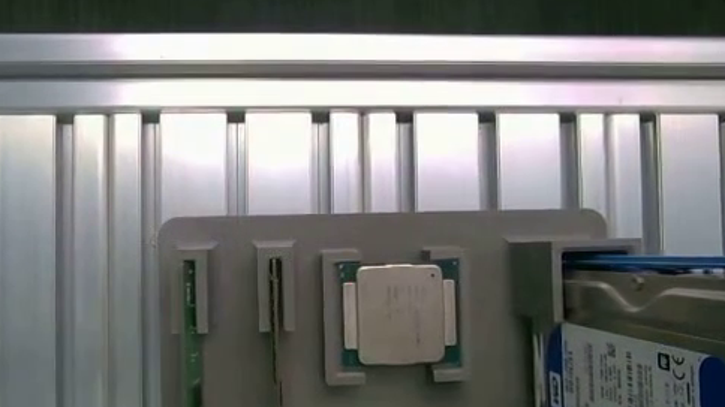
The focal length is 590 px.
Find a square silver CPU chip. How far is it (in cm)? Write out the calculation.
Location: (397, 297)
Edge pixels: (400, 265), (400, 364)
Size in the image = 364 - 265 = 99 px
Real size ≈ 4.3 cm
Depth = focal length * real size / size in the image = 590 * 4.3 / 99 = 25.6 cm
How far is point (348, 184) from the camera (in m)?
0.28
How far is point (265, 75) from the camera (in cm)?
28.3
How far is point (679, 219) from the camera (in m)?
0.28
